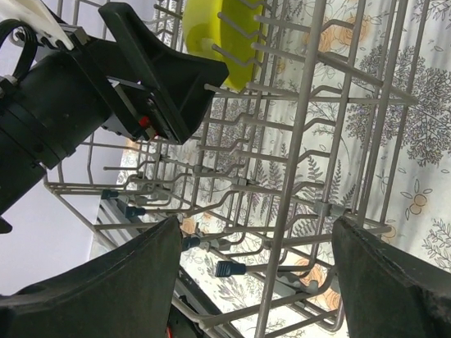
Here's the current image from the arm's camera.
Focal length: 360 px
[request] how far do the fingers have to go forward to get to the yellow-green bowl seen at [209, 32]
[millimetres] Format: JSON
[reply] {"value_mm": 220}
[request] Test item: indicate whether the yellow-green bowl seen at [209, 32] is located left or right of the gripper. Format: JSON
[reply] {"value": "left"}
